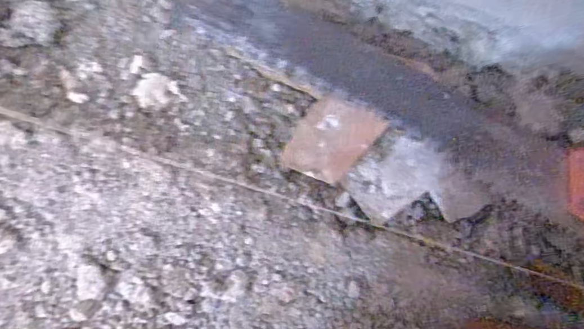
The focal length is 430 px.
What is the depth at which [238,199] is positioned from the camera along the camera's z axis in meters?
0.416

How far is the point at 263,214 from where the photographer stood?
1.361ft

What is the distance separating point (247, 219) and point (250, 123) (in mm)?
96

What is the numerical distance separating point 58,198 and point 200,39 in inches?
7.96

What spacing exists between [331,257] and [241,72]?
0.206 metres

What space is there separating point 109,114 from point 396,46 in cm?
28.9

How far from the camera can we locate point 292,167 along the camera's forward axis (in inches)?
16.99

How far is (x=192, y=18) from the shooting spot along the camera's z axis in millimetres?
387

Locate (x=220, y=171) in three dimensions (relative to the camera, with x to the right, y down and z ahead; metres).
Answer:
(-0.069, 0.007, 0.413)

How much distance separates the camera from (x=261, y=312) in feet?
1.451

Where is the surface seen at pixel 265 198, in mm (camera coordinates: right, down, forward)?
(-26, 34, 422)

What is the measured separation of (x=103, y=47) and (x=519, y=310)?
494mm

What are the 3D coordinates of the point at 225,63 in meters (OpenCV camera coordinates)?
(-0.066, -0.100, 0.423)

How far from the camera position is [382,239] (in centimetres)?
44.0

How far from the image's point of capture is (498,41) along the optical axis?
40.0 cm

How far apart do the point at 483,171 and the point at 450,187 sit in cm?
3.5

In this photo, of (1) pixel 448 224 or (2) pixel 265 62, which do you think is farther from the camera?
(1) pixel 448 224

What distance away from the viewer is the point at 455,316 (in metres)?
0.444

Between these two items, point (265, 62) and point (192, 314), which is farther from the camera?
point (192, 314)

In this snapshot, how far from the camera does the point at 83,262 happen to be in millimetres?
421
